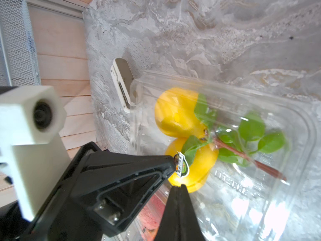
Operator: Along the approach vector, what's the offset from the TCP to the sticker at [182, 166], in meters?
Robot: 0.029 meters
